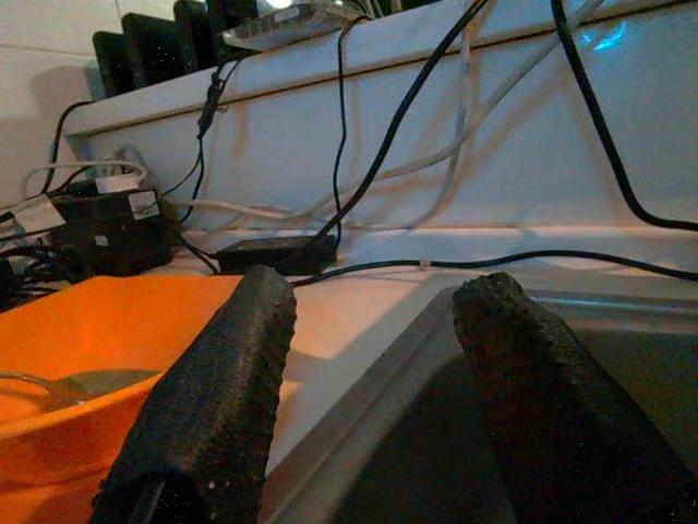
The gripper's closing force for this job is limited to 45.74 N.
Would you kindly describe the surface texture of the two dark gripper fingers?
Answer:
Rough and bumpy
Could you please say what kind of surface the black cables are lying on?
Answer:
A pale, flat countertop
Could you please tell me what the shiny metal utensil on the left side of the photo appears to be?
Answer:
A spoon
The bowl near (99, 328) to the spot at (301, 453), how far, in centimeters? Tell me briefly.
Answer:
Approximately 18.7 centimeters.
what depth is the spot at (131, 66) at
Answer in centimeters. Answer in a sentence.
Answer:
The spot at (131, 66) sits about 65.5 centimeters away.
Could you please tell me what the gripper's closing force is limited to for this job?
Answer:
The gripper's closing force is limited to 45.74 N.
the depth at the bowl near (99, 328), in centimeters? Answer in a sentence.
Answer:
The bowl near (99, 328) sits about 30.7 centimeters away.
